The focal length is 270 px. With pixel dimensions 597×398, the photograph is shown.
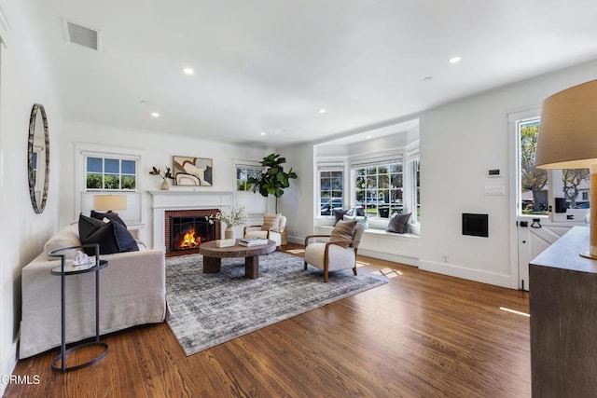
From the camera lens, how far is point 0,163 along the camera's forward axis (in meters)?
1.64

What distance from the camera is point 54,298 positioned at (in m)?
2.06

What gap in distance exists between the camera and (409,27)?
2.25 metres

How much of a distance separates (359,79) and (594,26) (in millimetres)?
2010

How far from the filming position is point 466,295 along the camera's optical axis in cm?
320

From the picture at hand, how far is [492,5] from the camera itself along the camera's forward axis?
6.54ft

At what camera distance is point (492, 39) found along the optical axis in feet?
7.90

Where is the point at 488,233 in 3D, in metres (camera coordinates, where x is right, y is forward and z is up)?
(2.58, 3.63, -0.47)

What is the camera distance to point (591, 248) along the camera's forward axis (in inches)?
38.9

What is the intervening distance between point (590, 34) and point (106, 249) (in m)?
4.73

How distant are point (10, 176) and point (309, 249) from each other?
10.7 feet

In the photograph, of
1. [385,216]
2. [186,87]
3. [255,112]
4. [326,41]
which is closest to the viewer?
[326,41]

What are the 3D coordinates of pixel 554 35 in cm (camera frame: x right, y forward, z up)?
(228, 238, 145)

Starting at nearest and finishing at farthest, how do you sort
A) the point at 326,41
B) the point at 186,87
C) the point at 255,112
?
the point at 326,41 → the point at 186,87 → the point at 255,112

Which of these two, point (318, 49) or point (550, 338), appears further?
point (318, 49)

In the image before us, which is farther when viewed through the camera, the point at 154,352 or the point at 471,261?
the point at 471,261

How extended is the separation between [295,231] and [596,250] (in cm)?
617

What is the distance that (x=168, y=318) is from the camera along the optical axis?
2588 millimetres

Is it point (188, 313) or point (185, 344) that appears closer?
point (185, 344)

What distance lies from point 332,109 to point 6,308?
4124mm

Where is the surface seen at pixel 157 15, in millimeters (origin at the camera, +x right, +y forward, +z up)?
(-1112, 2100, 1445)

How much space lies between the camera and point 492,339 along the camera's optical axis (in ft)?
7.29

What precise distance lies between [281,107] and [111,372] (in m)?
3.66
